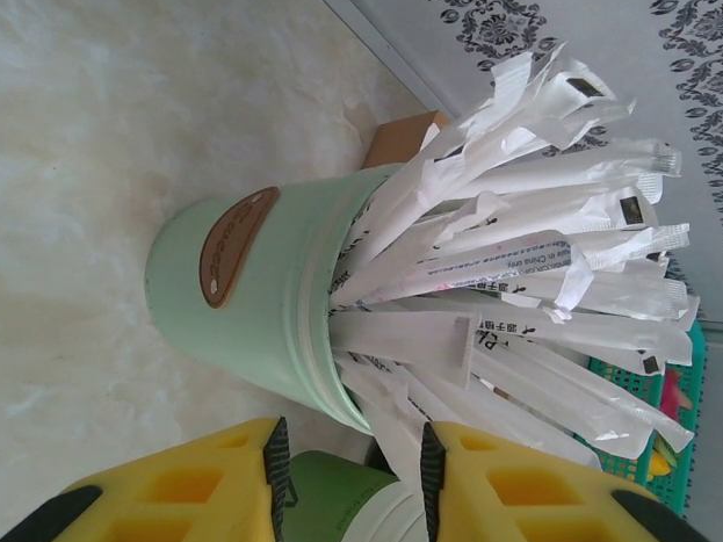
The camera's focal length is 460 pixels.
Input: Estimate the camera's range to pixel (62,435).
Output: Approximately 224 millimeters
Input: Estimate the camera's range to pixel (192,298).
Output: Approximately 208 millimeters
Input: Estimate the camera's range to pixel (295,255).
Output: Approximately 156 millimeters
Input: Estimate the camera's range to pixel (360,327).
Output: Approximately 141 millimeters
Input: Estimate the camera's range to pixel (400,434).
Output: Approximately 136 millimeters
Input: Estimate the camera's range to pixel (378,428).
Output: Approximately 143 millimeters
